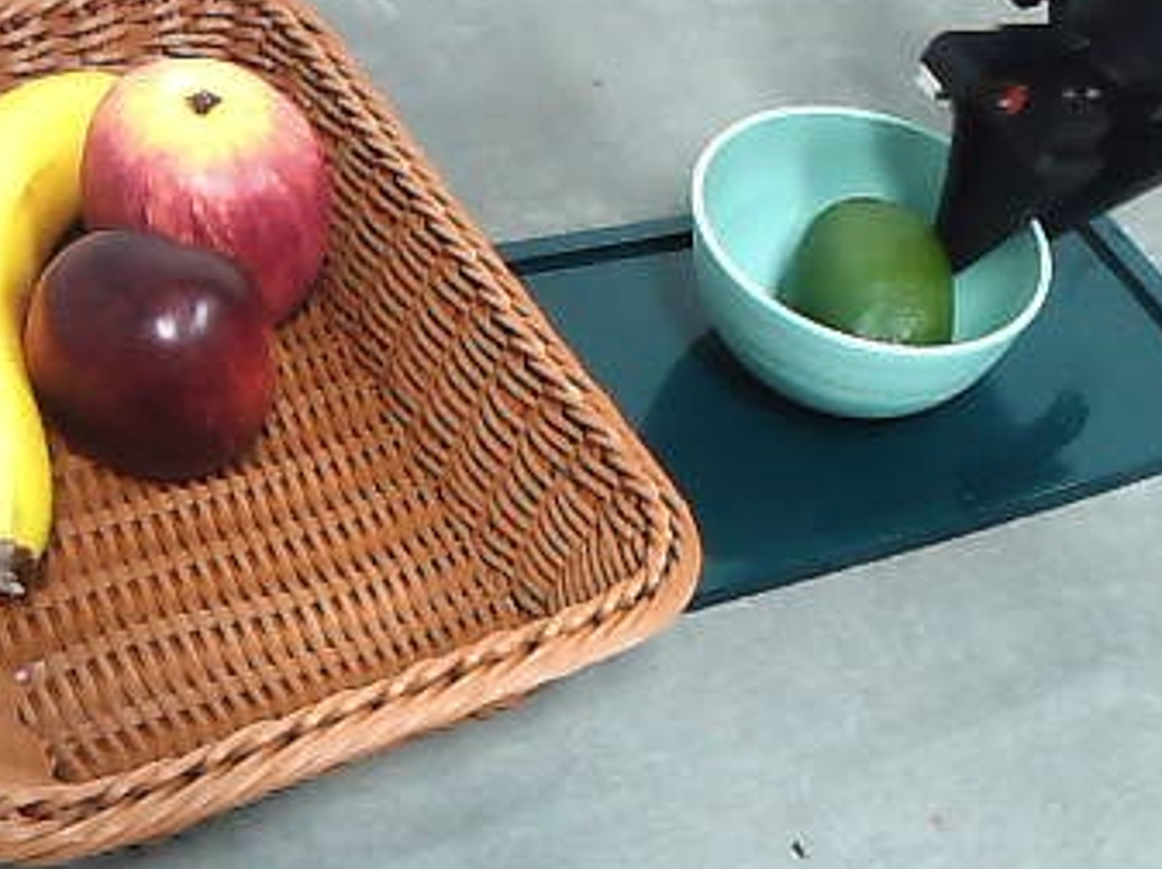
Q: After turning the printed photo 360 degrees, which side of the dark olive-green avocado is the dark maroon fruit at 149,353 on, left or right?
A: left
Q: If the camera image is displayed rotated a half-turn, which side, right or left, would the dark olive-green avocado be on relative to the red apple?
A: left
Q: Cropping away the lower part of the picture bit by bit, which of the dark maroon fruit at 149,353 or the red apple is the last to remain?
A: the red apple
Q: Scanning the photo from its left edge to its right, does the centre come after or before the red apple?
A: after
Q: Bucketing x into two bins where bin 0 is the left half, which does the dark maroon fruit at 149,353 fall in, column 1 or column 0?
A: column 0
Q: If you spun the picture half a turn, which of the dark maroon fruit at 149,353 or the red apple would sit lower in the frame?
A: the red apple
